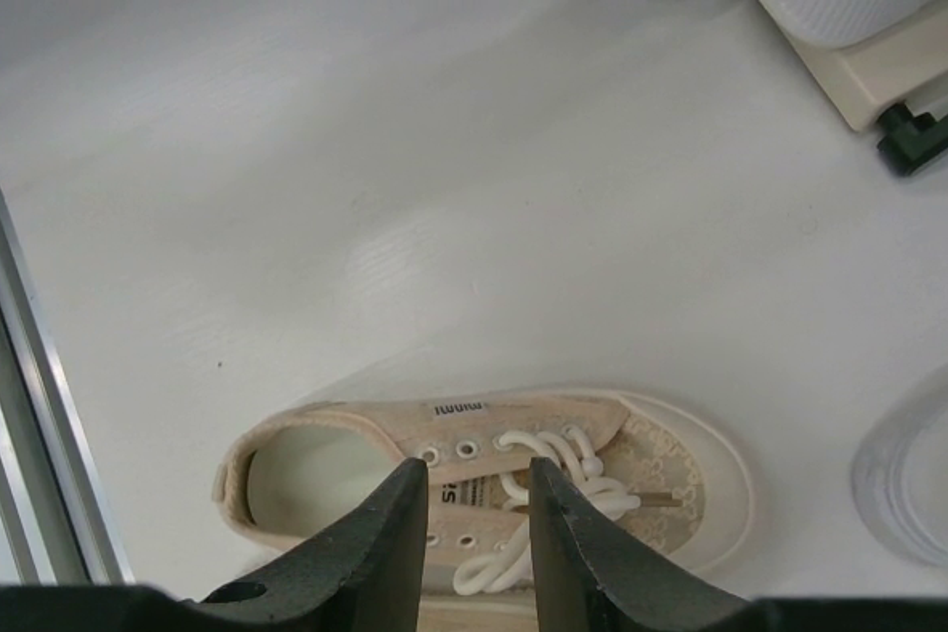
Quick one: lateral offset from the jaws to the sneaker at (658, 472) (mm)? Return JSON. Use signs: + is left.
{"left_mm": -76}
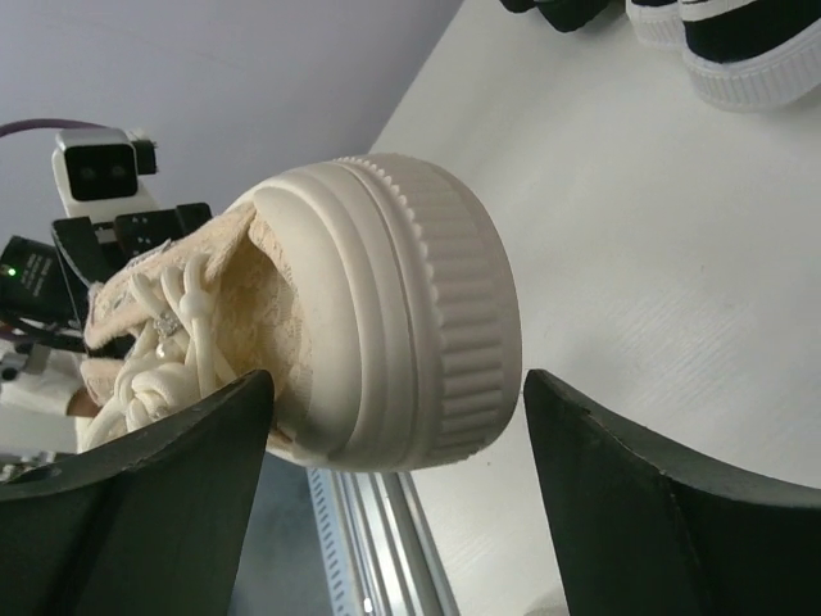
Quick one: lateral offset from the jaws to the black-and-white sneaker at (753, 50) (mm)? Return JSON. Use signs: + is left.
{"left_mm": -186}
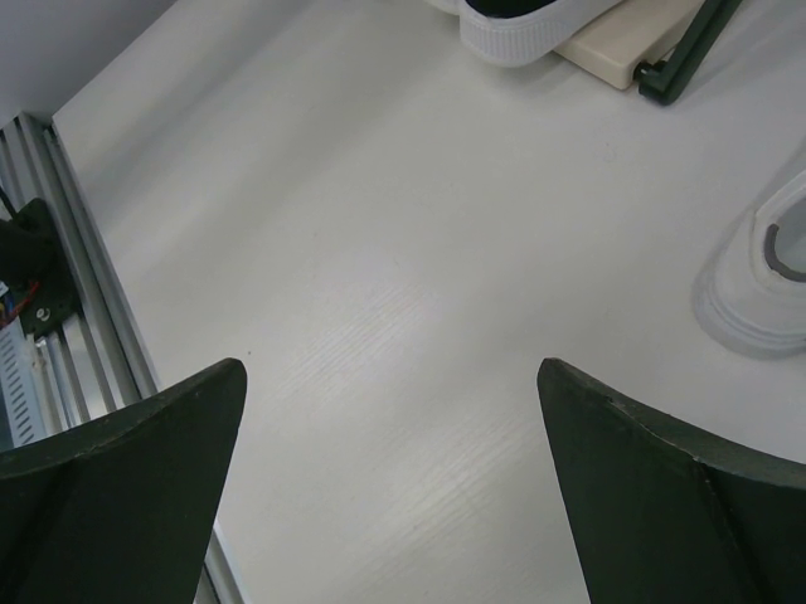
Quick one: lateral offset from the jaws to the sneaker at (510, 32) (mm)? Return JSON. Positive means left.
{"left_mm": -82}
